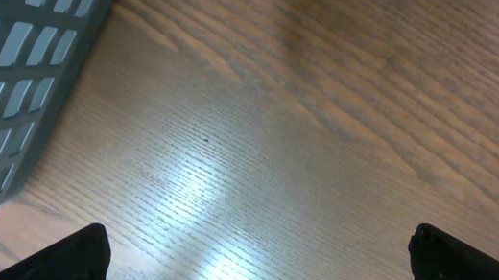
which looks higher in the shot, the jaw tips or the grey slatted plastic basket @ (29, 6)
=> The grey slatted plastic basket @ (29, 6)
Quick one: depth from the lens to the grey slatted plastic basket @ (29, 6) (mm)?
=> 153 mm
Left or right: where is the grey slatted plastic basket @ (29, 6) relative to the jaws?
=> Left
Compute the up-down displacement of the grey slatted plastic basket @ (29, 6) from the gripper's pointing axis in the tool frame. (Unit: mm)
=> Up 61 mm
